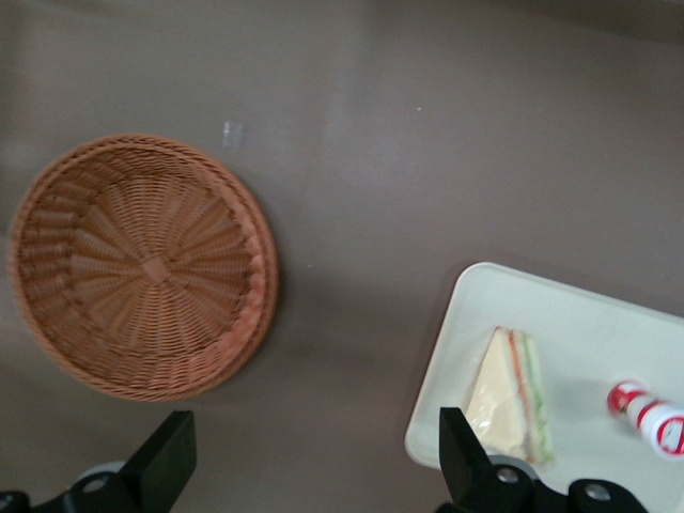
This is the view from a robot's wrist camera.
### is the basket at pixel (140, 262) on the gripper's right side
No.

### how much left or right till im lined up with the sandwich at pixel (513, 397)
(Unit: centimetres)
22.1 cm to the right or so.

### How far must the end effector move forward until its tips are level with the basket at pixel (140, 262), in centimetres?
Approximately 33.9 cm.

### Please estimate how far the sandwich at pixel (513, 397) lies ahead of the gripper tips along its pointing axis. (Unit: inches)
Looks like 12.6 in.

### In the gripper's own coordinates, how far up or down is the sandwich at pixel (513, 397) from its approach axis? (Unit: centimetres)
The gripper should go 16.9 cm down.

